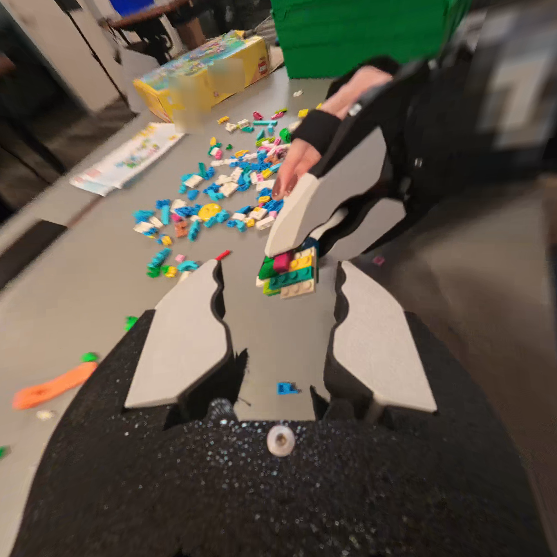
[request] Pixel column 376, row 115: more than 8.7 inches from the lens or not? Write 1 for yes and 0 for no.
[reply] 0
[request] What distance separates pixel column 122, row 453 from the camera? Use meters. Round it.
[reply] 0.05 meters
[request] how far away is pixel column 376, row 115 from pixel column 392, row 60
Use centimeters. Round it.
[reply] 7 centimeters
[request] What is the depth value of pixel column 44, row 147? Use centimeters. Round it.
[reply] 145 centimeters
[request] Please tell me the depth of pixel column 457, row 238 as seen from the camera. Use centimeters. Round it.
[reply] 21 centimeters
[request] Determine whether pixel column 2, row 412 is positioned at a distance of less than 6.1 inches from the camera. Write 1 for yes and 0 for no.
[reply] 0
